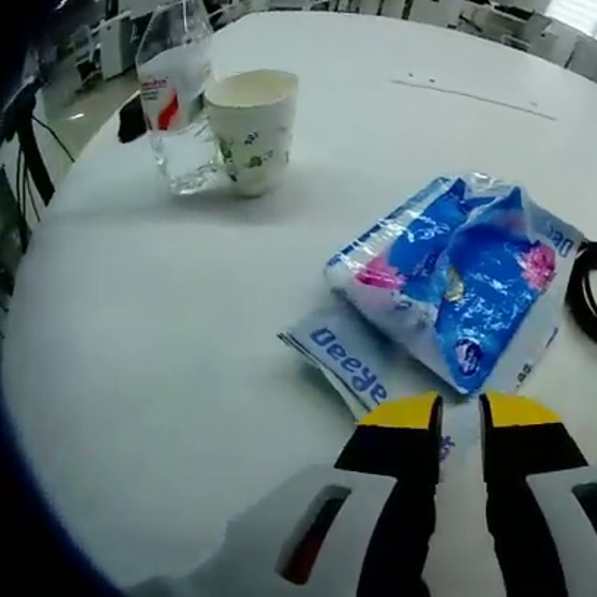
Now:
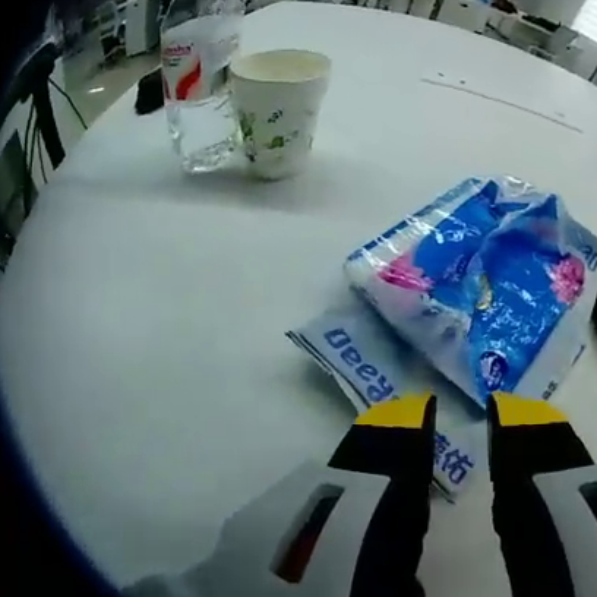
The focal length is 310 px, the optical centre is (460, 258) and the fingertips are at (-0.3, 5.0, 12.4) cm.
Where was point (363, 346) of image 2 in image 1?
[347, 341]
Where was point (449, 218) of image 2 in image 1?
[420, 218]
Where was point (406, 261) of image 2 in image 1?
[381, 261]
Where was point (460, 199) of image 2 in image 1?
[429, 199]
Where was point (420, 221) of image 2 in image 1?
[393, 223]
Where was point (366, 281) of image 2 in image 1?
[345, 284]
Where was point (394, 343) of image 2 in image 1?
[375, 337]
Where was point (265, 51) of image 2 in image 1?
[237, 74]
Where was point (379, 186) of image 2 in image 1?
[353, 189]
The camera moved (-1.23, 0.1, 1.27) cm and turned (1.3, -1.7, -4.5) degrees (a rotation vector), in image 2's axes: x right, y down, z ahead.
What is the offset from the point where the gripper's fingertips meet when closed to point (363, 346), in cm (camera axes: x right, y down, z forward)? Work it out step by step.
Same point in image 1: (347, 341)
Lens distortion: too large to triangulate
Depth: about 13.5 cm
Right of the camera: about -4.5 cm
Down from the camera: about 4.1 cm
Offset = (right, down, depth) - fingertips = (-4.5, 4.1, 13.5) - (-0.3, 5.0, 12.4) = (-4.2, -0.9, 1.1) cm
Is that point where the fingertips would close? maybe
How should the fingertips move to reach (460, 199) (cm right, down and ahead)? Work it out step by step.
Same point in image 1: (429, 199)
Lens distortion: small
Without the rotation = (429, 199) rotated by (-1.3, 1.7, 4.5) degrees = (443, 205)
Shift in x = 443 - 460 = -17 px
Pixels from centre = 443 - 460 = -17 px
Depth = (focal length * move right - pixels from centre * move ahead) / shift = (310 * (-1.23) - (-17) * 1.27) / (-17) = (-381.3 - (-21.59)) / (-17) = -359.71 / (-17) = 21.2 cm
Right of the camera = (x - centre x) * depth / focal length = (460 - 460) * 21.2 / 310 = 0.0 cm
Down from the camera = (y - centre y) * depth / focal length = (199 - 258) * 21.2 / 310 = -4.0 cm
Offset = (right, down, depth) - fingertips = (0.0, -4.0, 21.2) - (-0.3, 5.0, 12.4) = (0.3, -9.0, 8.8) cm
Is that point where the fingertips would close? no
